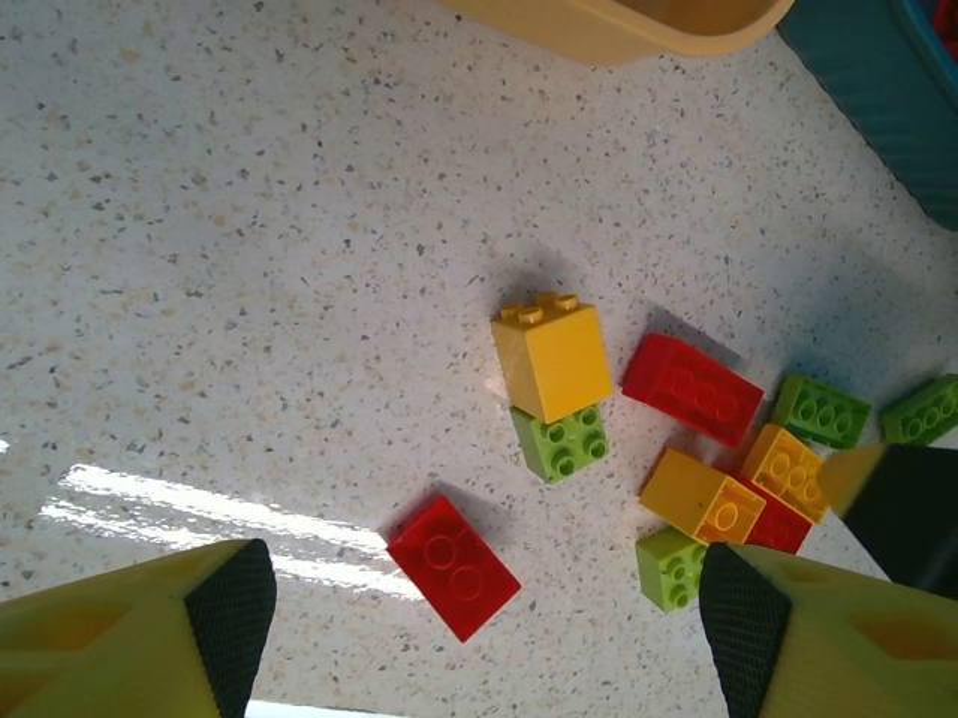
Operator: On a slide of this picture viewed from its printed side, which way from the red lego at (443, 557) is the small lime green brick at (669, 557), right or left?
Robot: right
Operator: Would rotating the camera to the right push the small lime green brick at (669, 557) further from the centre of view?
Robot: no
